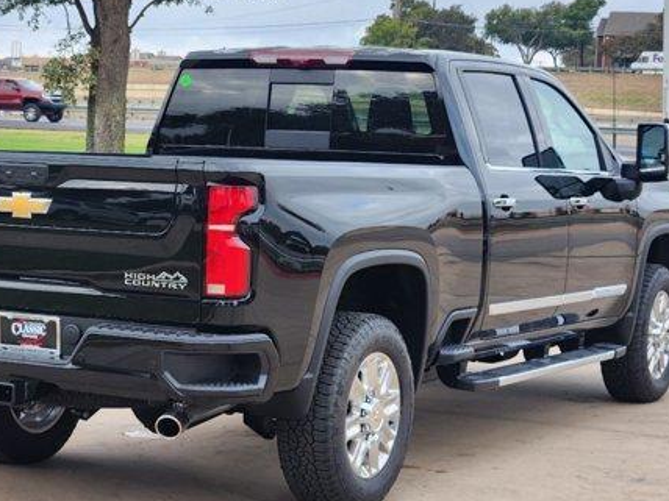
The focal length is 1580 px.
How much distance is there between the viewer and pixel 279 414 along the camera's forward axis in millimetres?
6440

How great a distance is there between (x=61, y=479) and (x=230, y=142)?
6.39ft

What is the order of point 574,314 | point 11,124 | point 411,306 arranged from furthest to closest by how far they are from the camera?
point 11,124 → point 574,314 → point 411,306

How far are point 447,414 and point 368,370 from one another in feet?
9.04

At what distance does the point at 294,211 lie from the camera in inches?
248

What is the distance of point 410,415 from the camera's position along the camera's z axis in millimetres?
7152

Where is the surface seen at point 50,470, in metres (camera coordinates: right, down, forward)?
(-1.38, 1.07, 7.66)

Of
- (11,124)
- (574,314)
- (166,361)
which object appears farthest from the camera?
(11,124)

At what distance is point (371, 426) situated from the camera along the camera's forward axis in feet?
22.6

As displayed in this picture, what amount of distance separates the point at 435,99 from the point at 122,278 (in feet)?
7.43

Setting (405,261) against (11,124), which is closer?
(405,261)

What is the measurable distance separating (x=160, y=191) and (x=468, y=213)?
78.3 inches

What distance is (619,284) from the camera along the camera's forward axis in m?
9.37

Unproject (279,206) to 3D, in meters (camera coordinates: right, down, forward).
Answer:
(-0.22, -0.17, 6.20)

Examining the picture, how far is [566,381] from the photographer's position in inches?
430

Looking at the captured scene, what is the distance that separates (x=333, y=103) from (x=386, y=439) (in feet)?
6.10

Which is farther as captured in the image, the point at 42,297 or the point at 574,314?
the point at 574,314

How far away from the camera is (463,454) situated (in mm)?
8300

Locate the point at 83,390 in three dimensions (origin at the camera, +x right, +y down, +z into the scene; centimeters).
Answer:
(-100, 56, 631)

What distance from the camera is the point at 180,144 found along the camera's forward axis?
8345 millimetres

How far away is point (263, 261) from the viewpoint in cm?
613

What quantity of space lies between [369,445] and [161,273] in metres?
1.34
